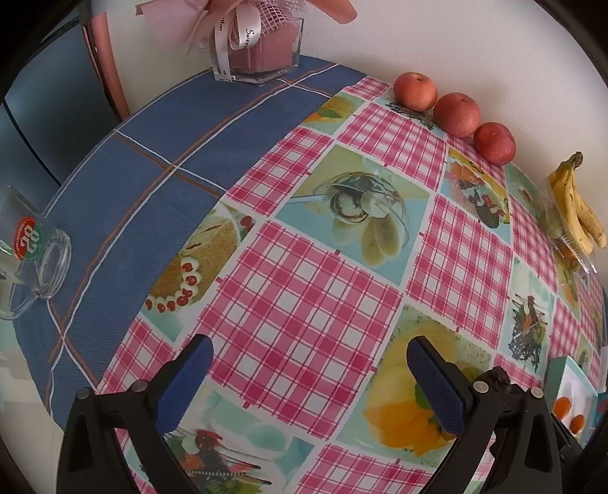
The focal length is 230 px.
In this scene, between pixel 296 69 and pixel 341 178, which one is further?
pixel 296 69

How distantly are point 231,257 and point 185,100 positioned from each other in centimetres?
29.1

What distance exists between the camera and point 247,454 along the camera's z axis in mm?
118

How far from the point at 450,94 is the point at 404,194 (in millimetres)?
229

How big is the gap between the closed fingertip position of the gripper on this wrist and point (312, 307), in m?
0.032

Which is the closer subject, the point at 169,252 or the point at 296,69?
the point at 169,252

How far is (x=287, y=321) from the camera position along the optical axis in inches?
6.15

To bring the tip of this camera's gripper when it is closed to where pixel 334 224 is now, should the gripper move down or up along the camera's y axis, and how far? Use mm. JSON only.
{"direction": "up", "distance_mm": 70}

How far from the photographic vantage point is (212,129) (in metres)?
0.224

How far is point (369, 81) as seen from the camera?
0.308 meters

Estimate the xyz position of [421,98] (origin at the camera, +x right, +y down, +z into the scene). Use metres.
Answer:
(0.171, -0.254, 0.252)

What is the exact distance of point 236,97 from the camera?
25.4 cm

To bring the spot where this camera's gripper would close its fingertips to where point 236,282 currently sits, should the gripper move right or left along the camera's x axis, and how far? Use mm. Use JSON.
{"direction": "left", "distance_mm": 51}

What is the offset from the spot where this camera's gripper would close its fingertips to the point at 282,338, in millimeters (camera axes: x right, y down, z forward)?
(-17, 13, 21)

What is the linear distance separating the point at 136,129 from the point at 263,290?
1.027ft

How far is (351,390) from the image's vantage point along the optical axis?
5.61 inches

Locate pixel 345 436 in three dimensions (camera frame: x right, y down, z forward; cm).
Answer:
(2.6, 11.7, 13.0)

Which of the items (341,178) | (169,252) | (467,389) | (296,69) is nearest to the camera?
(467,389)

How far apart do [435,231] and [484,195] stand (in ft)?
0.391

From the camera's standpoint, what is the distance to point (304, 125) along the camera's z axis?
9.16 inches

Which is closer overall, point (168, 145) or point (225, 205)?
point (225, 205)

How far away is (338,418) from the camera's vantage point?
134 mm

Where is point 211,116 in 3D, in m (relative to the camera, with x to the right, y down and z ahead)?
(-0.124, -0.194, 0.234)

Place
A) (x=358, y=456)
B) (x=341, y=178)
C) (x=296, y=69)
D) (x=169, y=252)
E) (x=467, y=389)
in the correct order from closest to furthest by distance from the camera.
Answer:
1. (x=467, y=389)
2. (x=358, y=456)
3. (x=169, y=252)
4. (x=341, y=178)
5. (x=296, y=69)

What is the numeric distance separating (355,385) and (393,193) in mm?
171

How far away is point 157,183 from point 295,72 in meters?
0.299

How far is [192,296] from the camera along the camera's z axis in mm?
155
